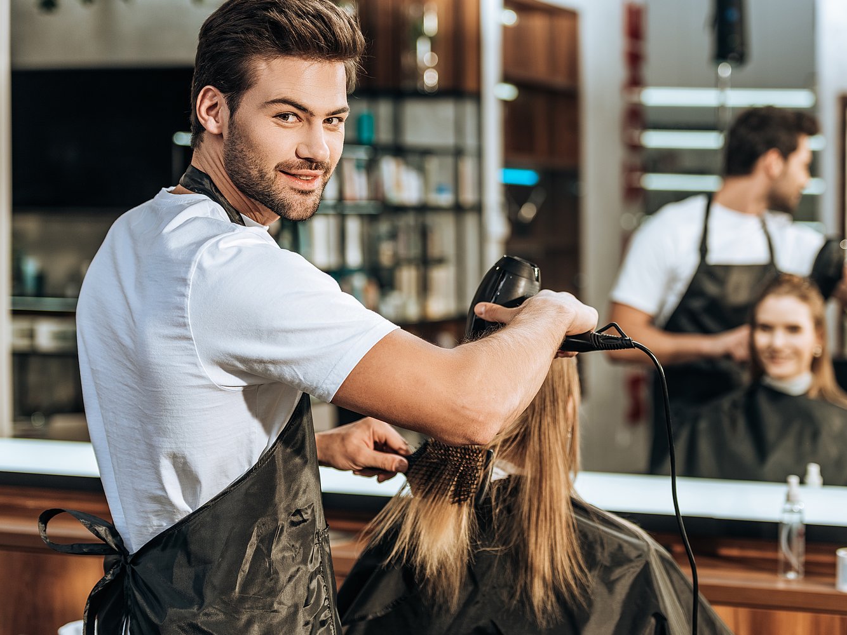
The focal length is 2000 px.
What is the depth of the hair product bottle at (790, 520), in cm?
303.5
